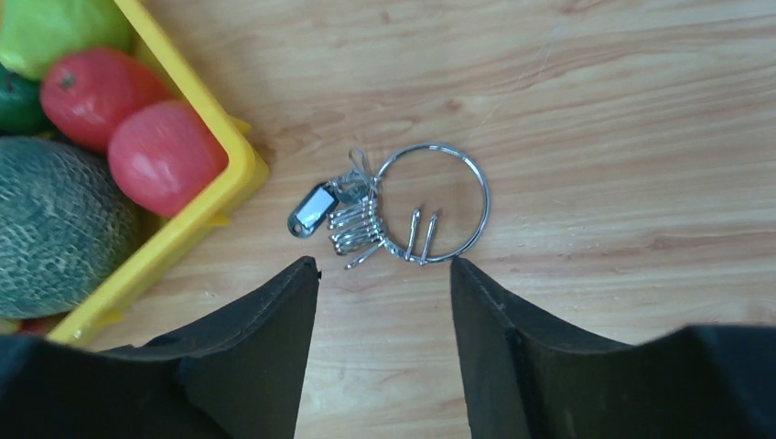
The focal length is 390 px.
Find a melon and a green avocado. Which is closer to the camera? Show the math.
Melon: at (69, 215), depth ≈ 23.4 cm
Green avocado: at (23, 116), depth ≈ 29.1 cm
Comparison: 23.4 < 29.1
Answer: melon
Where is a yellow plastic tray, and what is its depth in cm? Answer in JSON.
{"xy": [178, 235], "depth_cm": 24.8}
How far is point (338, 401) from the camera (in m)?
0.29
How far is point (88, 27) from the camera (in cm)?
27.4
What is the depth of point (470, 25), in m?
0.27
